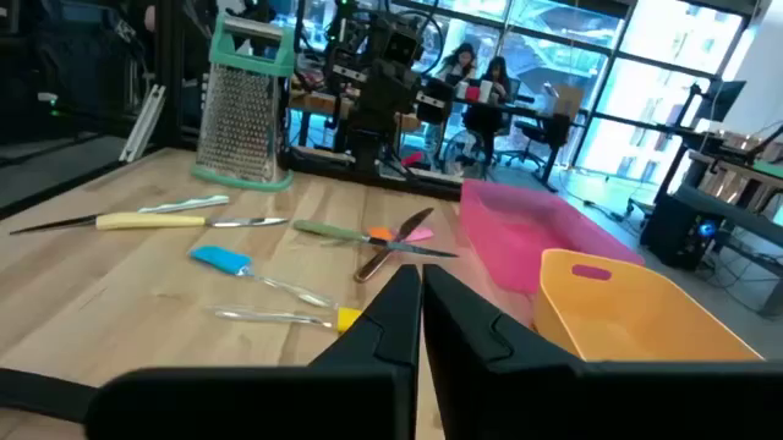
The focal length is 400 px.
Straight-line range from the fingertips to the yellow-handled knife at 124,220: forty-five centimetres.
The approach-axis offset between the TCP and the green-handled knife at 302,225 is forty centimetres.
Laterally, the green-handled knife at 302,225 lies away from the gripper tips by thirteen centimetres left.
